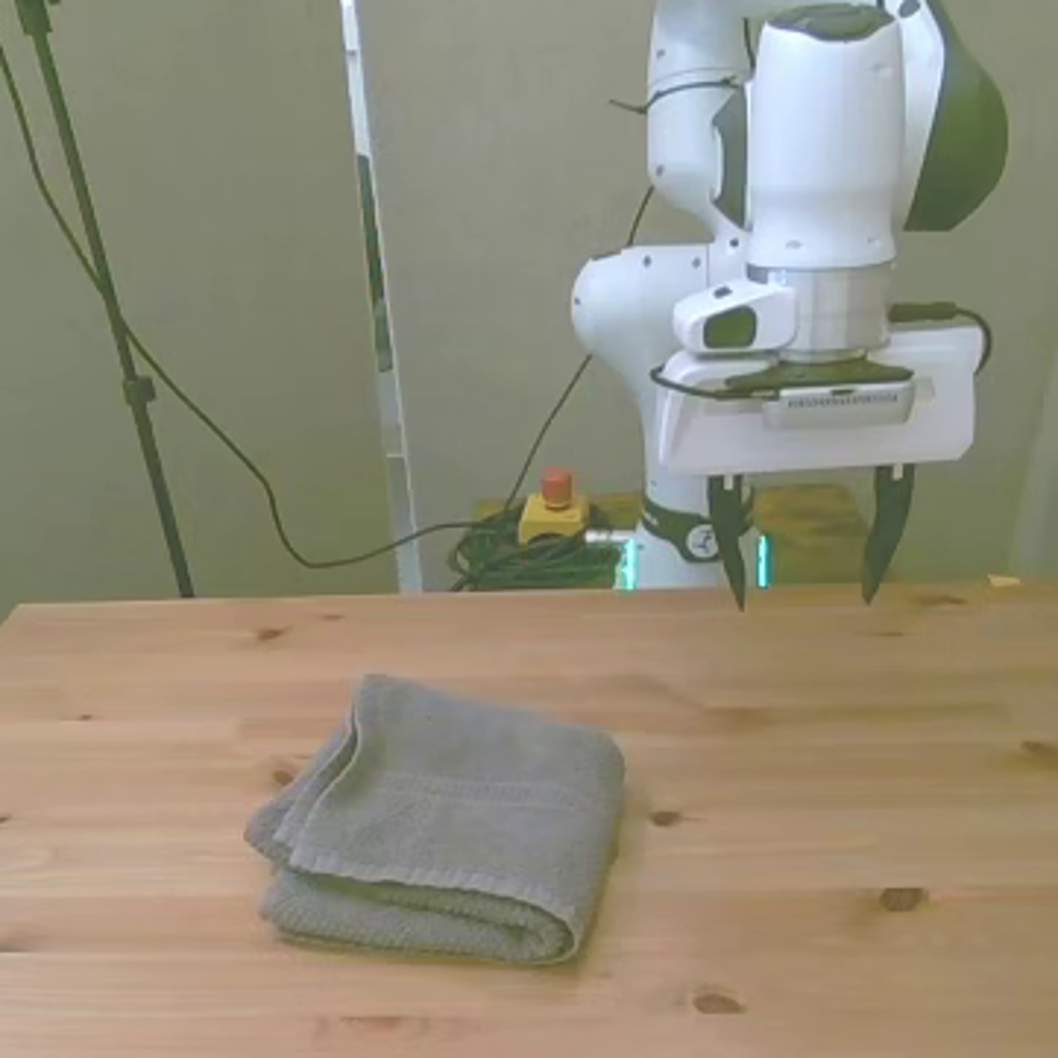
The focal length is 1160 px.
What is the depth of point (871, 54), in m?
0.61
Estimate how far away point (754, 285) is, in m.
0.68
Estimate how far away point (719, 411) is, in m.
0.71
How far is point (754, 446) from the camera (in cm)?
72.1
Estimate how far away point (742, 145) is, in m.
0.68
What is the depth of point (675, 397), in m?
0.70
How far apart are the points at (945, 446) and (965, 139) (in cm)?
18.1
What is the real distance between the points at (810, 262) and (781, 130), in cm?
7.1
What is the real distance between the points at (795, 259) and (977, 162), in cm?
14.9
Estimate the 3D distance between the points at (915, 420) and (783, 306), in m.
0.12
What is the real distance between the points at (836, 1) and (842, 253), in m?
0.28
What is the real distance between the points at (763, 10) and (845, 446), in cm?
35.4
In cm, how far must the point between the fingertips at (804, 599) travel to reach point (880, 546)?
6.1
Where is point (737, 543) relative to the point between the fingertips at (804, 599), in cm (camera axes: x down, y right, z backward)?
-3.4, -5.2, 3.1
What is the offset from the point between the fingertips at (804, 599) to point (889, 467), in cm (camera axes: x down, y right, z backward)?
-8.0, 4.1, 5.4
